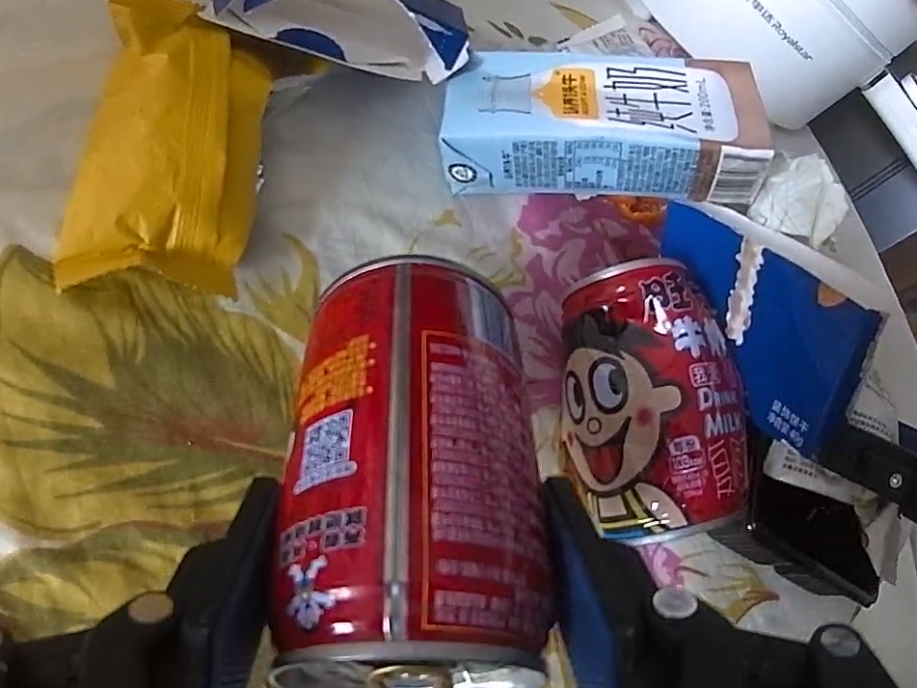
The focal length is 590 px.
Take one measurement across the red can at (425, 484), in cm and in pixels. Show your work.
Actual size ≈ 4.4 cm
Edges: (282, 484), (538, 484)
Apparent size = 538 − 282 = 256 px
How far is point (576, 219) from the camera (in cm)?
23.4
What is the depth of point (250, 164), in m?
0.175
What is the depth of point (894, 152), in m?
0.436
